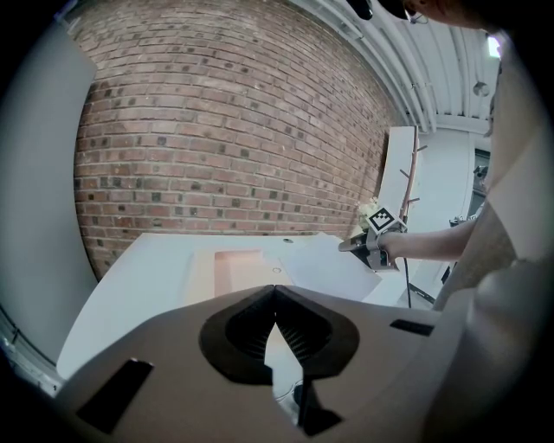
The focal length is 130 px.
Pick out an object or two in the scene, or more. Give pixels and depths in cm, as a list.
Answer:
- paper (324,266): 39.4 cm
- folder (234,266): 42.4 cm

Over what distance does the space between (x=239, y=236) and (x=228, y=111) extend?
1.976 feet

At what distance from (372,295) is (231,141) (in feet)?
2.82

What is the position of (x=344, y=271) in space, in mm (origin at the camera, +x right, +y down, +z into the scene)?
(207, 148, 344)

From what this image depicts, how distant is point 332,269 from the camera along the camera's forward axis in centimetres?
36.9

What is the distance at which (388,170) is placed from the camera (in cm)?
100.5

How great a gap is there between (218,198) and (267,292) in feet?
1.87

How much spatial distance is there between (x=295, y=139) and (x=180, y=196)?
0.64 metres

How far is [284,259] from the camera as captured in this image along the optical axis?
0.53 m

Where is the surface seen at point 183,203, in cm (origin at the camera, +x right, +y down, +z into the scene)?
(-40.3, -7.6, 51.4)

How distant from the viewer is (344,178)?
0.90 m

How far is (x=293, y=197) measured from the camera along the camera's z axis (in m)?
0.76

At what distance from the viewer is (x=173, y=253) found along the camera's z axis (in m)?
0.41

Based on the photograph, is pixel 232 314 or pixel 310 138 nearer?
pixel 232 314

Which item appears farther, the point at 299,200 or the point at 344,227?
the point at 344,227

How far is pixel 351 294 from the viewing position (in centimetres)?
29.4

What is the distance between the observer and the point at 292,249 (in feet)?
2.10

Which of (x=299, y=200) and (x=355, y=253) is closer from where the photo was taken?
(x=355, y=253)
